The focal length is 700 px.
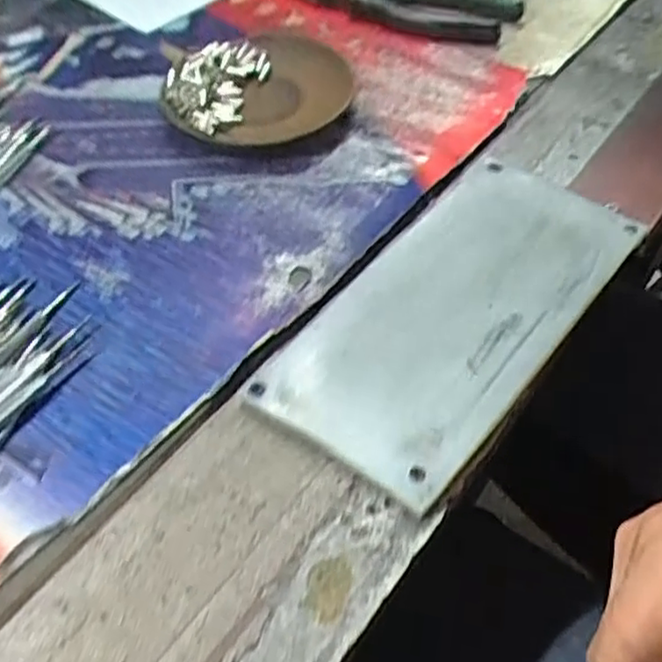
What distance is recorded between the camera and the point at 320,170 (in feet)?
1.290

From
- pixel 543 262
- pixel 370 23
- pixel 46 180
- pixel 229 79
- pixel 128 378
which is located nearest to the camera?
pixel 128 378

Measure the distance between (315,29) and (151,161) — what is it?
0.172 m

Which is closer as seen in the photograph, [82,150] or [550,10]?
[82,150]

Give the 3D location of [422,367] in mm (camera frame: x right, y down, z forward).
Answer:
(40, 16, 303)

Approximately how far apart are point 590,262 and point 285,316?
0.152m

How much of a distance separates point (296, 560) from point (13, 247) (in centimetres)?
22.3

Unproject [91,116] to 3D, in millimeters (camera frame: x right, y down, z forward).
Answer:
(-147, -132, 429)

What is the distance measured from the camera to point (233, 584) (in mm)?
257

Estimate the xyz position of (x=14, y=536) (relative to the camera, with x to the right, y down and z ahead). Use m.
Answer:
(-0.120, 0.078, 0.264)

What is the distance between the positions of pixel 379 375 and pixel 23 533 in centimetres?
15.4

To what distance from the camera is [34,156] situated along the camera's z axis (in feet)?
1.328

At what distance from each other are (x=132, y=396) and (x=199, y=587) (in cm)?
9.1

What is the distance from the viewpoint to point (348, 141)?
0.407 m

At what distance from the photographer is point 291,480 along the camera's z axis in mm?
280

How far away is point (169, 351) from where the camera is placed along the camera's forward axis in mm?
320

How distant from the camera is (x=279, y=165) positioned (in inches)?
15.69

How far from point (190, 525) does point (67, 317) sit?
124 mm

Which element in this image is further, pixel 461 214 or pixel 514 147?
pixel 514 147

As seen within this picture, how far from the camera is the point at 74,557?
26.2 cm

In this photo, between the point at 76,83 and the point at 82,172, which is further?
the point at 76,83

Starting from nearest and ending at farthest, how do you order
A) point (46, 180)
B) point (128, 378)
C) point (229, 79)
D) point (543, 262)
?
point (128, 378) → point (543, 262) → point (46, 180) → point (229, 79)

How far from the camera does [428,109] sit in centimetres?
42.8
